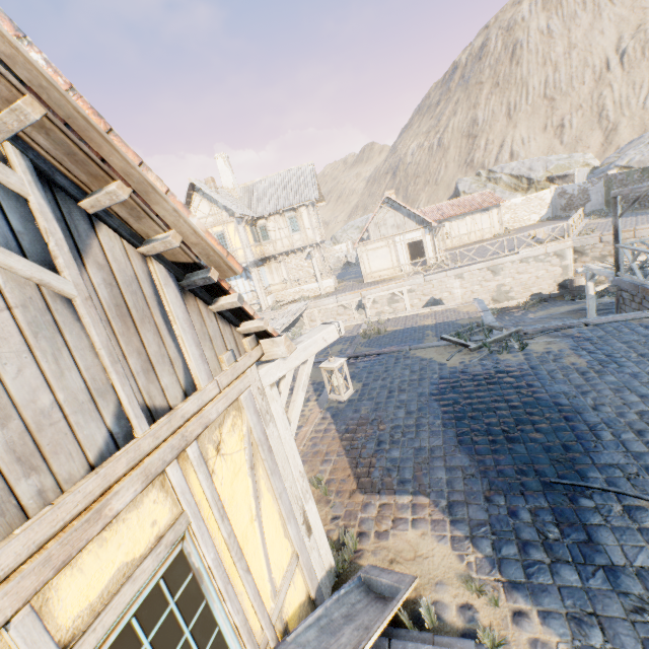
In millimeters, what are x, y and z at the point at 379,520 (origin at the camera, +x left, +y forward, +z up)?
(-789, 4633, -2801)

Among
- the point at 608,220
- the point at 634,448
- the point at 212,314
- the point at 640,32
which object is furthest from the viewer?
the point at 640,32

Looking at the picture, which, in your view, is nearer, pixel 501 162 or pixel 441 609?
pixel 441 609

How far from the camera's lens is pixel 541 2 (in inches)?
2697

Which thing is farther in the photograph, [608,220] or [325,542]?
[608,220]

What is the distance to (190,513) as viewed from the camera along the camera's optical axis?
214 centimetres

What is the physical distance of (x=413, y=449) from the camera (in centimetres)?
586

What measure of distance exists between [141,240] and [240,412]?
1582 mm

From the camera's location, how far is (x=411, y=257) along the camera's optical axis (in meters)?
30.4

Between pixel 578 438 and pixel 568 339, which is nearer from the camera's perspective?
pixel 578 438

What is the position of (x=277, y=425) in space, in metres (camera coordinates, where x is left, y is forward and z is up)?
(0.49, 3.39, -1.05)

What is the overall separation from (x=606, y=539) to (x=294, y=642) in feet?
11.6

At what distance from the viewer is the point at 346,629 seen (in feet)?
10.0

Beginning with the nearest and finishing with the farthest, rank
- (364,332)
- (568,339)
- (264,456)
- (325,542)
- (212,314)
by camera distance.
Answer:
(212,314) → (264,456) → (325,542) → (568,339) → (364,332)

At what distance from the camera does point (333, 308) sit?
2316cm

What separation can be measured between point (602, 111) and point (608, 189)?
33781 mm

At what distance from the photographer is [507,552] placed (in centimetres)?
378

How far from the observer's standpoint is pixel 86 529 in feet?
5.11

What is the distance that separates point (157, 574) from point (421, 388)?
679cm

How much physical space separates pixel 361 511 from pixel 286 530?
2.04 metres

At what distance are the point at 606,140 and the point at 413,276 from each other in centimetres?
4687

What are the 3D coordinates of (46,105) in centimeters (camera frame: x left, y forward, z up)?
(127, 149, 100)

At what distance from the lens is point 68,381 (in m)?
1.66
